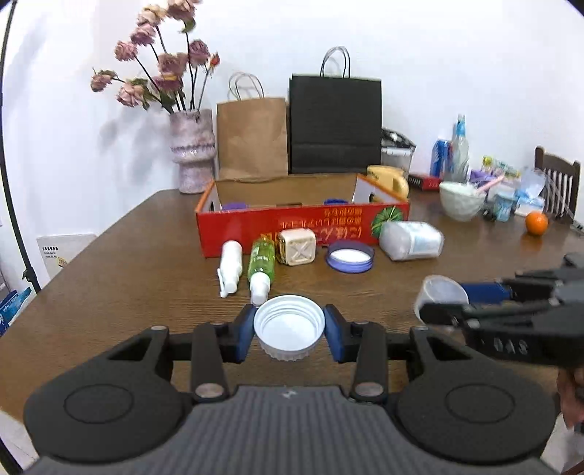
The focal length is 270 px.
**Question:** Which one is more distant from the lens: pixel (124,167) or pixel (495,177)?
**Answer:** pixel (124,167)

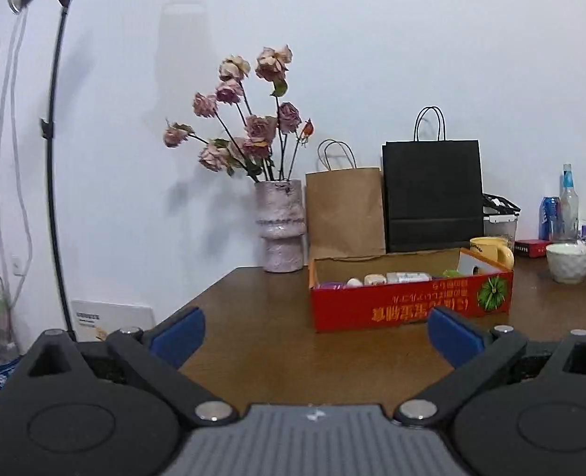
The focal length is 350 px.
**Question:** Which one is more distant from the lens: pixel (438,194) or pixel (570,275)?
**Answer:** pixel (438,194)

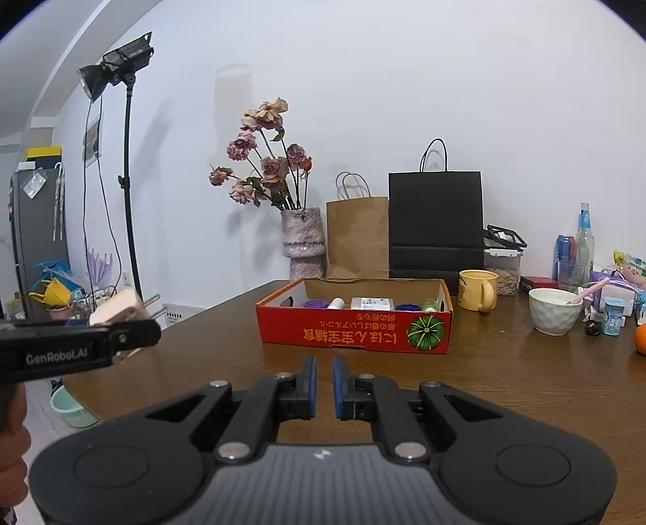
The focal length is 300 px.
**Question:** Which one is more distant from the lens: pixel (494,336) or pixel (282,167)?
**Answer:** pixel (282,167)

